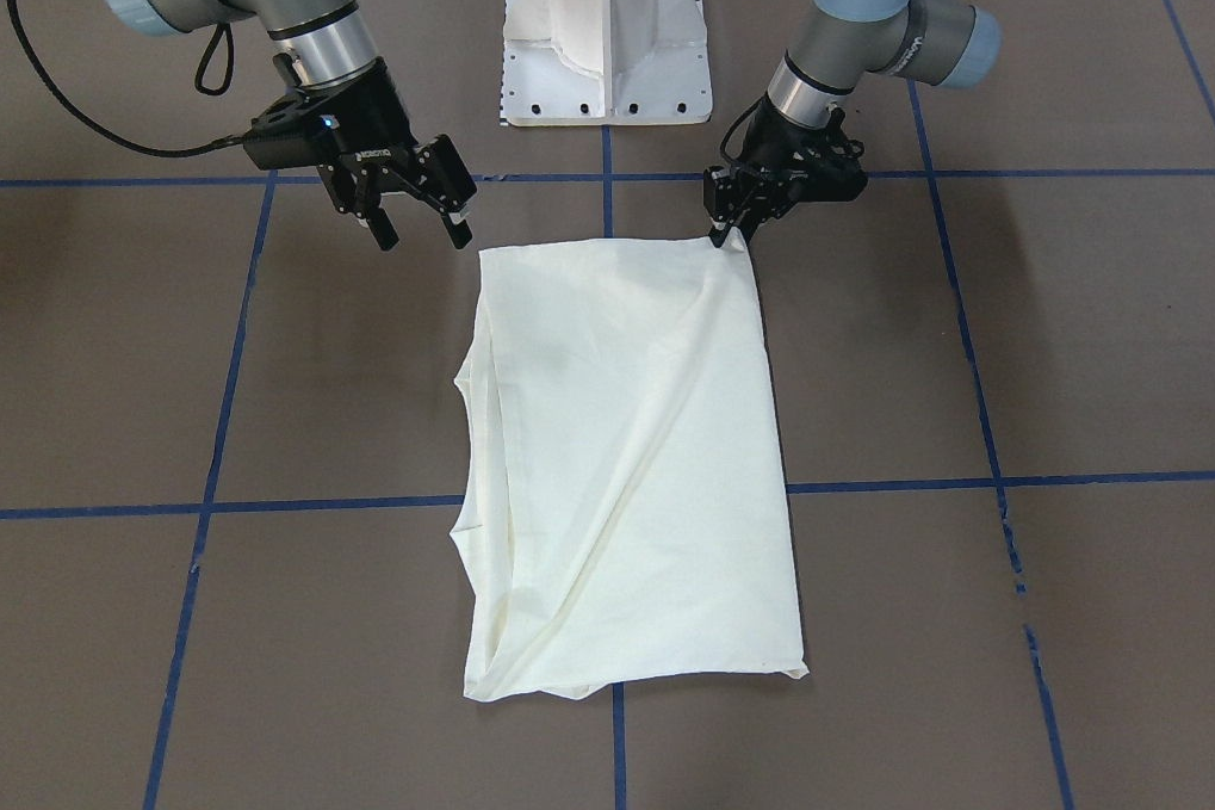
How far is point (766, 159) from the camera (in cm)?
82.9
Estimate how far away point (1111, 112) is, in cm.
107.4
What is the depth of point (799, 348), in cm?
91.8
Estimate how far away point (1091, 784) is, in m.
0.744
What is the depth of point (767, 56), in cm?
108.6
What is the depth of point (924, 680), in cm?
77.2
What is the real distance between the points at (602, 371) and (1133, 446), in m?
0.576
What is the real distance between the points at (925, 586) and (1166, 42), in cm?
86.3
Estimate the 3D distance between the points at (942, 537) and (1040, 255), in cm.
37.7
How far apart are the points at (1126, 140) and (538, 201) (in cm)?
75.9
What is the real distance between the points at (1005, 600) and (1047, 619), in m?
0.043
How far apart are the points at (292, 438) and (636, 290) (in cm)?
39.0
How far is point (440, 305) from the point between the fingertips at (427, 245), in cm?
13.1
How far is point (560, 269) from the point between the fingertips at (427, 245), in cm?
16.8
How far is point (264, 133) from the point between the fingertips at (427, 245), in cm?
18.7
